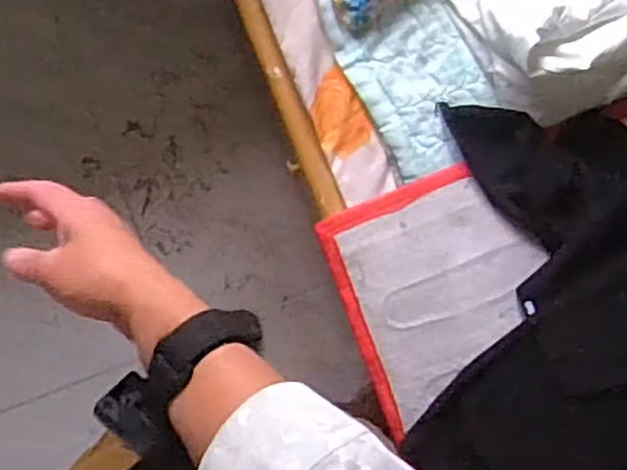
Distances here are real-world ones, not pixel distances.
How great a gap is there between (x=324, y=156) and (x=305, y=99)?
7.2cm

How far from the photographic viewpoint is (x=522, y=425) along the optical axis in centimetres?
94.1

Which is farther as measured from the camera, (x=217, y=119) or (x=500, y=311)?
(x=217, y=119)

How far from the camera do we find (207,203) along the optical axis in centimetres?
128.2

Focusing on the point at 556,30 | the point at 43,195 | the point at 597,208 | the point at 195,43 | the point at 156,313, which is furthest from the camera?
the point at 195,43

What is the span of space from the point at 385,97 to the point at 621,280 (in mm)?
385

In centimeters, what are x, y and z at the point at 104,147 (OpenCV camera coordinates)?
(-35.0, -14.7, 126.9)

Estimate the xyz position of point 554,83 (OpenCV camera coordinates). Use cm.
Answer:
(28.1, -17.7, 87.6)

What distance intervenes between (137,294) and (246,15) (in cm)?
59.6

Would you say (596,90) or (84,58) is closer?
(596,90)

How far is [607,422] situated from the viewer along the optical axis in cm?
94.5

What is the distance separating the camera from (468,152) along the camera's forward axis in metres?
0.93

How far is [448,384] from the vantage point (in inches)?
36.24

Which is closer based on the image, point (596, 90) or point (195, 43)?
point (596, 90)

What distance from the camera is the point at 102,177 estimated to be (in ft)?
4.17

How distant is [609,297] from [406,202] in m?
0.30

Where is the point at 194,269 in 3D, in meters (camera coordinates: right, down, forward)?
(-0.202, 0.058, 1.291)

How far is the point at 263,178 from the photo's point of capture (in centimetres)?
126.1

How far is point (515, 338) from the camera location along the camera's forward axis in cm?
94.9

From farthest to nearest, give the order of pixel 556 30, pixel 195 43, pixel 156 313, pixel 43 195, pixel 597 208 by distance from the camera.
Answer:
1. pixel 195 43
2. pixel 597 208
3. pixel 556 30
4. pixel 43 195
5. pixel 156 313

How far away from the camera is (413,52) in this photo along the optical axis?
0.91m

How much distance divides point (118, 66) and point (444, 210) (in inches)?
25.46

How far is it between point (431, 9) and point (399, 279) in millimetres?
331
